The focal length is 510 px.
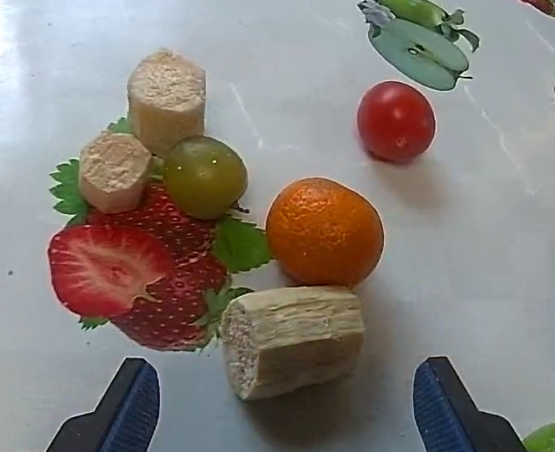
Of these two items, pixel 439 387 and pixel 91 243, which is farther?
pixel 91 243

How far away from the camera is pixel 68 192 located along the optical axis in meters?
0.166

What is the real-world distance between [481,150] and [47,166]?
0.185 m

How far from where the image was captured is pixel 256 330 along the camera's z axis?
128 millimetres

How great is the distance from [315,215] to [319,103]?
8.5 centimetres

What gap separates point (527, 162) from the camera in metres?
0.227

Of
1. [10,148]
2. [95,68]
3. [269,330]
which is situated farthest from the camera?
[95,68]

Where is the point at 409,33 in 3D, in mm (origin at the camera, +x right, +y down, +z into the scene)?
(72, -106, 263)

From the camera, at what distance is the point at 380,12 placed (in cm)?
26.8

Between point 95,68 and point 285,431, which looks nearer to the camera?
point 285,431

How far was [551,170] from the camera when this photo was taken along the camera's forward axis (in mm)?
229

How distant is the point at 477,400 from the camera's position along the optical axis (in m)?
0.156

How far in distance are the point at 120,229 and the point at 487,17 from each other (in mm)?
272

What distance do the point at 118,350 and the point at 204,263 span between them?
0.130 feet

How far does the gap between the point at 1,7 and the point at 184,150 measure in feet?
0.479

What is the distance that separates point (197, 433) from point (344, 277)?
0.061 m

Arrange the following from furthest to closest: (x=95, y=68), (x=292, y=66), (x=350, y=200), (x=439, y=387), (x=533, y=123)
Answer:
(x=533, y=123) → (x=292, y=66) → (x=95, y=68) → (x=350, y=200) → (x=439, y=387)

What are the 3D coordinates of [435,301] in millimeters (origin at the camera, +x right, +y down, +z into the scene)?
(55, 26, 174)

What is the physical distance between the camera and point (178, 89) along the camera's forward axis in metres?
0.162

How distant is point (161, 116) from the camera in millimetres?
160

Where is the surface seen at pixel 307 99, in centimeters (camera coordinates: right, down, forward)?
(1.3, -5.4, 21.4)

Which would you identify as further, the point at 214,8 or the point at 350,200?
the point at 214,8

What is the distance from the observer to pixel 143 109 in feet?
0.526
